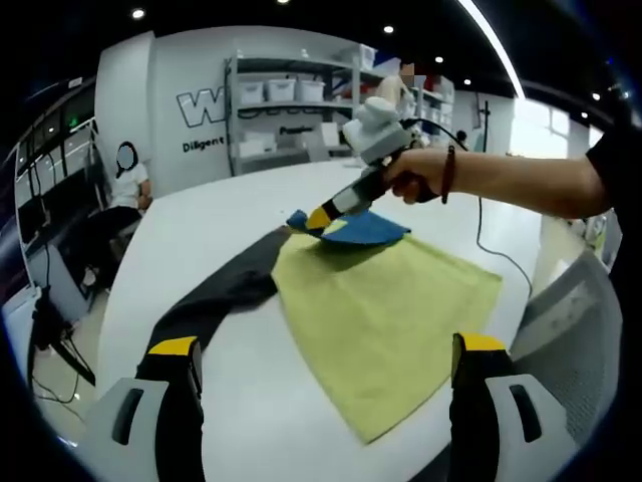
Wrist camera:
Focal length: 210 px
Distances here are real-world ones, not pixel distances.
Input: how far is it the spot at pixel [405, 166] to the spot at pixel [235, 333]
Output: About 29.9 cm
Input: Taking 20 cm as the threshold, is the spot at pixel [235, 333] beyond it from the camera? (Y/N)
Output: Y
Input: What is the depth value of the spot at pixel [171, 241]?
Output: About 44.9 cm
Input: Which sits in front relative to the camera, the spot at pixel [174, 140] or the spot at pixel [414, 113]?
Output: The spot at pixel [174, 140]
